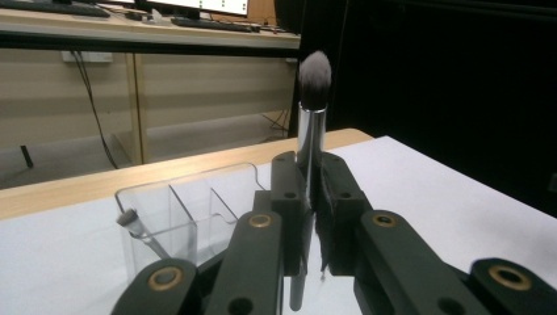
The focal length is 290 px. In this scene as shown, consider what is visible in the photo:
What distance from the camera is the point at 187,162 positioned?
1.662 feet

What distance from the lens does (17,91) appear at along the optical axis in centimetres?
107.8

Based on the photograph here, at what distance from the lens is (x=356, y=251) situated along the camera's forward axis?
78 millimetres

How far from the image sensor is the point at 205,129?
216.1 centimetres

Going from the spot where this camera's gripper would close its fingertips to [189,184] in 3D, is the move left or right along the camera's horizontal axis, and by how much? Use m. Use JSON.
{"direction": "left", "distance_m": 0.092}

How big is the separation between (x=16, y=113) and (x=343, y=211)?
1.478 m

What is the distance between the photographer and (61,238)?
0.975 ft

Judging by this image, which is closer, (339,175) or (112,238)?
(339,175)

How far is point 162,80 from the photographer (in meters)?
1.417

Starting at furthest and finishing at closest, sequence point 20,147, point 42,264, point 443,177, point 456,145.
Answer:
point 20,147
point 456,145
point 443,177
point 42,264

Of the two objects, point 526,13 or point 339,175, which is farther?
point 526,13

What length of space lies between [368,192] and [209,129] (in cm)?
184.8

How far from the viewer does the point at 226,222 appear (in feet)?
0.757

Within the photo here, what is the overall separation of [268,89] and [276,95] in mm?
85

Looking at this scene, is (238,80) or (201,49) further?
(238,80)

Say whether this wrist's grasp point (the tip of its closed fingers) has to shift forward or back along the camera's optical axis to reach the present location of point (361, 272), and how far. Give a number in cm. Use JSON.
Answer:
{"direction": "back", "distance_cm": 3.9}

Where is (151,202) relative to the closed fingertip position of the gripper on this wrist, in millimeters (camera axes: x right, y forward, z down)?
(-119, 131, 32)

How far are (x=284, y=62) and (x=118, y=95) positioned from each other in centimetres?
100.3

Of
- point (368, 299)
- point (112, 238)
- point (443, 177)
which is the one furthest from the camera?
point (443, 177)

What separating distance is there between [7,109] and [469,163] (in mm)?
1751

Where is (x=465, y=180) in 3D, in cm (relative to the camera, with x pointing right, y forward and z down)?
(37.1, 56.3, 4.6)

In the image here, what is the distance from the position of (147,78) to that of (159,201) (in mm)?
1307

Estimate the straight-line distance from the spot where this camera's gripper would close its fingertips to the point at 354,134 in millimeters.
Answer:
663

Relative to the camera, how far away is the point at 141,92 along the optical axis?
1373mm

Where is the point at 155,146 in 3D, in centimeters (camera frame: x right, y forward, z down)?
(-79.8, 183.7, -7.2)

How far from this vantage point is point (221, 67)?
159.0 cm

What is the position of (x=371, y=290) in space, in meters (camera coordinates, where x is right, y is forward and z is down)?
(0.023, 0.071, 0.033)
